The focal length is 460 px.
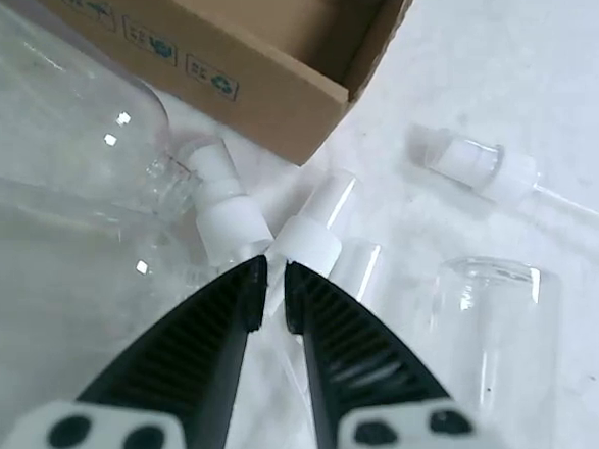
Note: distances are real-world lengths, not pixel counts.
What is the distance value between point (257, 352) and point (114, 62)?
115 mm

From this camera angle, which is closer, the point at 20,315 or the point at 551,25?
the point at 20,315

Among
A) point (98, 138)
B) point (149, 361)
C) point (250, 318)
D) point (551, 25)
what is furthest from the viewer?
point (551, 25)

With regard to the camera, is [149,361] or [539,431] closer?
[149,361]

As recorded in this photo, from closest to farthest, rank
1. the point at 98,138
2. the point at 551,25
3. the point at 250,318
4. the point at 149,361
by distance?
the point at 149,361
the point at 250,318
the point at 98,138
the point at 551,25

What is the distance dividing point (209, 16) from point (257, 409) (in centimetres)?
11.8

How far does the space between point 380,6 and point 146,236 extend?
0.459 feet

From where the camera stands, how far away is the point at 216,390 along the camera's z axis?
0.090 meters

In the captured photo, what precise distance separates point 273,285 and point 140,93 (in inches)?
3.39

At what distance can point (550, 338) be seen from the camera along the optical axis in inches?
7.22

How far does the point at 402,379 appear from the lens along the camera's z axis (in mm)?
88

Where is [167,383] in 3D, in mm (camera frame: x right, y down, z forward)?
(-25, 30, 87)

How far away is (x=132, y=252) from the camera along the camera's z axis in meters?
0.153

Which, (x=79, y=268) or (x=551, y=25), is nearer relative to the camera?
(x=79, y=268)

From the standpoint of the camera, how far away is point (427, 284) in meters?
0.178

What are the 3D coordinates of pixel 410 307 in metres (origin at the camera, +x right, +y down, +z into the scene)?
(0.042, 0.031, 0.173)

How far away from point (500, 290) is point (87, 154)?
16.3 cm

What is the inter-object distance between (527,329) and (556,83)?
0.121m

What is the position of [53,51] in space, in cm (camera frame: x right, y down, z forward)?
(-8.8, -6.2, 16.5)

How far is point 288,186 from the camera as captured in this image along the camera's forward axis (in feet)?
0.575

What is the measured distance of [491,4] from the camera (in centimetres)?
22.6

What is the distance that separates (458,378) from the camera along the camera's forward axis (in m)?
0.170

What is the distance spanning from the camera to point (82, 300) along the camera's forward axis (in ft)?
0.480
